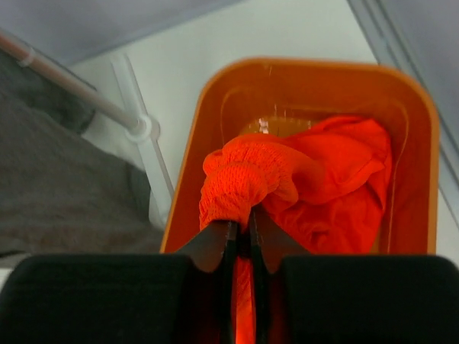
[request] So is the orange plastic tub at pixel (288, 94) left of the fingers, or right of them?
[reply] right
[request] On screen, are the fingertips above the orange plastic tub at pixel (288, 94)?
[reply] nope
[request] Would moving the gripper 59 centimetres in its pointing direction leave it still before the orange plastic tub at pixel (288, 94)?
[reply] nope
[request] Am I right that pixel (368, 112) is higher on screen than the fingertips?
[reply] yep
